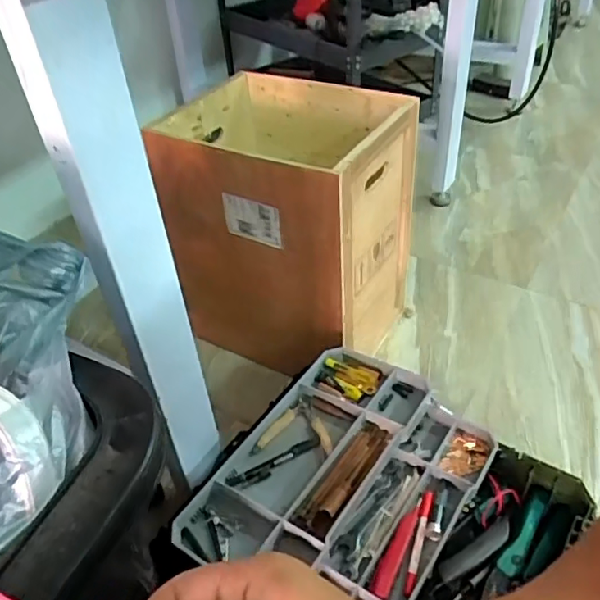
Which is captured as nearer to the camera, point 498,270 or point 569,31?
point 498,270

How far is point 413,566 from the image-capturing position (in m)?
0.71

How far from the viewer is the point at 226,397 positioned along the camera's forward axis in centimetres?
110.3

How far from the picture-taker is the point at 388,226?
103.7 cm

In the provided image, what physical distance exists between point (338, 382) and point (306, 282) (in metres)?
0.17

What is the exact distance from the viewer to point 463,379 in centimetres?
108.5

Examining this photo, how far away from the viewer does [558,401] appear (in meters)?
1.05

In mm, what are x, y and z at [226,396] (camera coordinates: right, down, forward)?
(-140, 183, 1104)

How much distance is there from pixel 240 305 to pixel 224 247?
0.384ft

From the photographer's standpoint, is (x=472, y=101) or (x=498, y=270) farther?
(x=472, y=101)

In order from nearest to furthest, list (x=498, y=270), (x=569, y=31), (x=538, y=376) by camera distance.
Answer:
1. (x=538, y=376)
2. (x=498, y=270)
3. (x=569, y=31)

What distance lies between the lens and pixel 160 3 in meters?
1.49

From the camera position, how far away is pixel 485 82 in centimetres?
190.4

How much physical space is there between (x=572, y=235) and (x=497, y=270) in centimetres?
22.2

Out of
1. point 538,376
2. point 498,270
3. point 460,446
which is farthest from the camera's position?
point 498,270

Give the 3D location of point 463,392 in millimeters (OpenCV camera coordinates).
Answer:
(300, 169, 1066)

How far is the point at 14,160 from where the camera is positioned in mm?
1221

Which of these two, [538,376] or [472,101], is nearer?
[538,376]

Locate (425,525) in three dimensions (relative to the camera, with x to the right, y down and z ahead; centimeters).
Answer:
(15.9, 28.7, 74.0)

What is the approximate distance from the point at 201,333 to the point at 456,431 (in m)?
0.56

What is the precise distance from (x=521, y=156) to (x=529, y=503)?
116.2cm

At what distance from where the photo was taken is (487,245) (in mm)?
1385

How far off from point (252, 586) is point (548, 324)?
43.52 inches
